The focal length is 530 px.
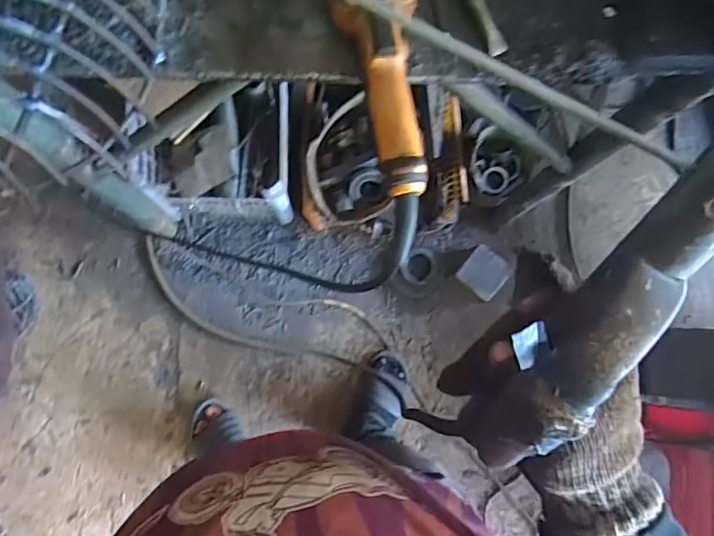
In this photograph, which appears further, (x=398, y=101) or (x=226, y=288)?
(x=226, y=288)

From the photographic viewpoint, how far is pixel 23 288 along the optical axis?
1.176 metres

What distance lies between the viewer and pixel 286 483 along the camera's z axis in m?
0.288

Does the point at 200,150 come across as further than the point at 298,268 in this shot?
No

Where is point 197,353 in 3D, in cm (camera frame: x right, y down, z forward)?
(-37.5, 20.1, 123.5)

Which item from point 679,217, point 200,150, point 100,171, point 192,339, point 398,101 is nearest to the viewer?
point 679,217

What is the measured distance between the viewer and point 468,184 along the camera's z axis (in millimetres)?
1164

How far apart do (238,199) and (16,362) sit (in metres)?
0.660

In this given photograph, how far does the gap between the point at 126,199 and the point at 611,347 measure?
93.1cm

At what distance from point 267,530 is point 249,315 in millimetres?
1008

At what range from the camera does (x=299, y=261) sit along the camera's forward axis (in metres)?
1.253

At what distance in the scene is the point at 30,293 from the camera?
1.190 meters

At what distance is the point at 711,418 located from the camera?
44.06 inches

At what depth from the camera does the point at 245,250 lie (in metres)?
1.261

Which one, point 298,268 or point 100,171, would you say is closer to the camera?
point 100,171

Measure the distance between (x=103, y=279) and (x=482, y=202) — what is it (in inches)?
35.13

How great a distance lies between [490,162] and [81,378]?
1066 millimetres

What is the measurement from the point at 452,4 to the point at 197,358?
1.026m

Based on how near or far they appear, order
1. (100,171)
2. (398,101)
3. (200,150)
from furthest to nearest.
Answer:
(200,150) → (100,171) → (398,101)

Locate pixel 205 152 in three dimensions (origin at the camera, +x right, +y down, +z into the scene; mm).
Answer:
(-320, -244, 1113)

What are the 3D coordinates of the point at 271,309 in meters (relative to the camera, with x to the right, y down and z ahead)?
(-0.201, 0.098, 1.245)

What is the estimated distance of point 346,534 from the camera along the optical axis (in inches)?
10.24

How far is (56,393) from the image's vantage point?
1199 millimetres
